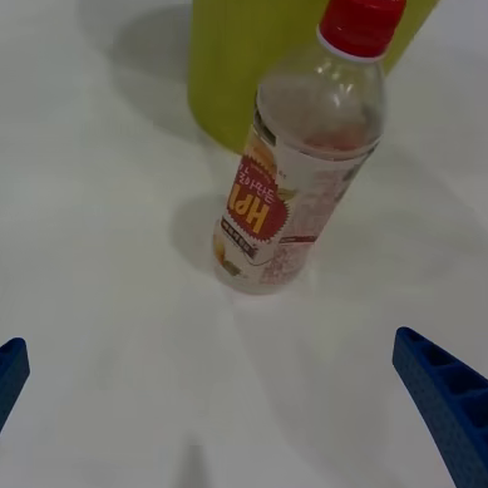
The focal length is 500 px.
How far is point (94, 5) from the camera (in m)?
0.526
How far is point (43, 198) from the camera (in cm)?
36.3
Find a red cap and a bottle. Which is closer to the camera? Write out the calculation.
Red cap: at (358, 13), depth ≈ 19.8 cm
Bottle: at (312, 124), depth ≈ 23.0 cm
Depths: 19.8 < 23.0
Closer: red cap
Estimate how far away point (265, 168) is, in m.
0.264
